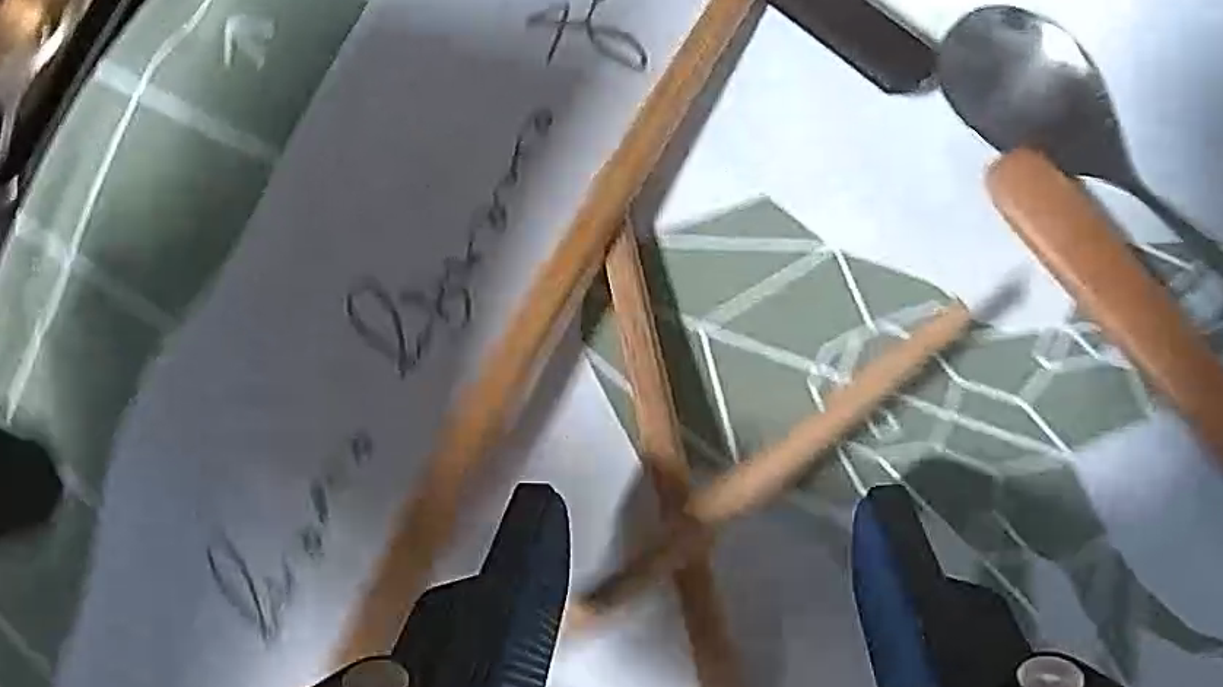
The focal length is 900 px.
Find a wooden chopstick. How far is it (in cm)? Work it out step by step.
Pixel: (895, 368)
Opposite edges: (582, 619), (968, 308)
Size in pixels = √((968 - 582)² + (619 - 308)²) = 496 px
Physical size ≈ 7.8 cm
Distance from the camera = focal length · physical size / size in pixels = 900 · 7.8 / 496 = 14.2 cm
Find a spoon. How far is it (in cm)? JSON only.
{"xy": [1023, 85], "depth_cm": 14.7}
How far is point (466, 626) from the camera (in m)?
0.086
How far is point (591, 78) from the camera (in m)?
0.175
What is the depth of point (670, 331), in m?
0.151
